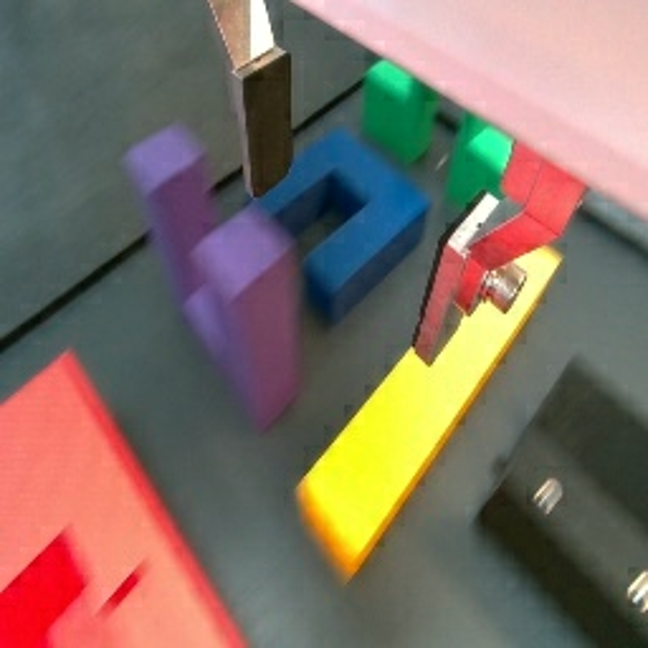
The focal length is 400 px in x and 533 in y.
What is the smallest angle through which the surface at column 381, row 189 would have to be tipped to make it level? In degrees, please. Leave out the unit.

1

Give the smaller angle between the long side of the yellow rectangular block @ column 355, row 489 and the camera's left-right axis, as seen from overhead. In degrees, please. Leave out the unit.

44

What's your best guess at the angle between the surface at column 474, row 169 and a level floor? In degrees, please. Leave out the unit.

90

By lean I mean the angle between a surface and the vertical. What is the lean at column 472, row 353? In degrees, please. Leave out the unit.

90

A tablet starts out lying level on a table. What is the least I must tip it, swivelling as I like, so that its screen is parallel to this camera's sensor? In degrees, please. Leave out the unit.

37

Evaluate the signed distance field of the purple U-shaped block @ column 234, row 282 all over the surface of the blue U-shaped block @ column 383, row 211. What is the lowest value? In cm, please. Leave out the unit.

4.2

